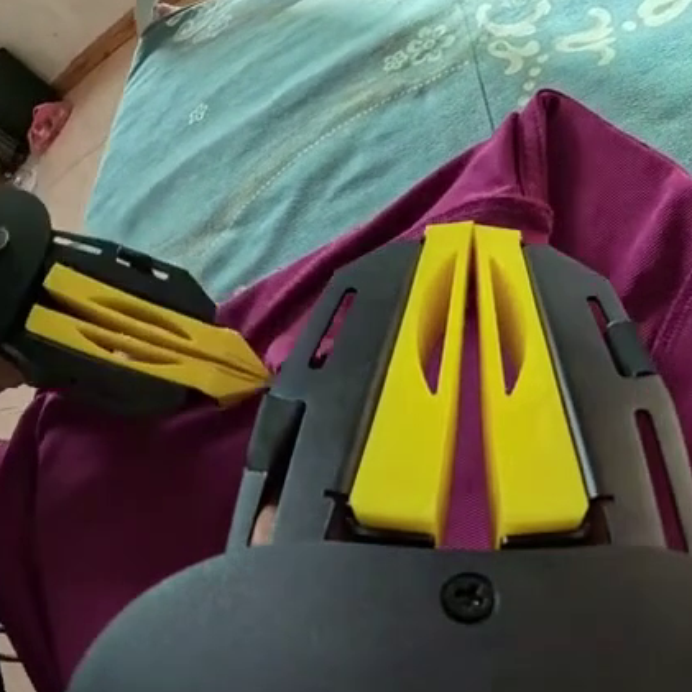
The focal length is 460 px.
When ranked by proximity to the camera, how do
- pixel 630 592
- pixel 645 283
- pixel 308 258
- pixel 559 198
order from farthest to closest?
pixel 308 258 → pixel 559 198 → pixel 645 283 → pixel 630 592

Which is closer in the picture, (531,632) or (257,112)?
(531,632)

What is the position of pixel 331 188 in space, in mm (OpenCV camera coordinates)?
(-12, -106, 305)

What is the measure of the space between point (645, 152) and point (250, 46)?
41.6 centimetres

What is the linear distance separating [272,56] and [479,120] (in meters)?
0.254

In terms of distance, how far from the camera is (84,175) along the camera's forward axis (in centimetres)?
222.4

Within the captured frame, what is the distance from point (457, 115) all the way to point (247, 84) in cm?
24.0

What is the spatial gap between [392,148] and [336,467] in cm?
26.2

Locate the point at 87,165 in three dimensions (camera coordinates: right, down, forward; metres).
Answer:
(-1.458, -0.878, 2.249)

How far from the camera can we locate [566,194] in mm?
206

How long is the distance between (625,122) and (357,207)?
174mm

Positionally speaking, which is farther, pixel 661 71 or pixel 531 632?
pixel 661 71

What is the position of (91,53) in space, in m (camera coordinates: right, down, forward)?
(-1.989, -1.923, 2.714)

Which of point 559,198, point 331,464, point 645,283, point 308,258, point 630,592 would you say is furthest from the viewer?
point 308,258

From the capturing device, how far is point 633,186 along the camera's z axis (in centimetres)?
18.3

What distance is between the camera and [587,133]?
7.96 inches

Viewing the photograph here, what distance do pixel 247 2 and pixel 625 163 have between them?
51.0cm

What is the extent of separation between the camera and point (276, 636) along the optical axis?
0.168ft

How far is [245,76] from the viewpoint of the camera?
407 millimetres

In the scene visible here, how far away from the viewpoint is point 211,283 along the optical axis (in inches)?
13.33

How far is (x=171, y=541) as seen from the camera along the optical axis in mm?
287

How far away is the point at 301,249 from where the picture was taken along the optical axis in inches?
11.96

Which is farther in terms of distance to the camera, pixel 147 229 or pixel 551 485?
pixel 147 229
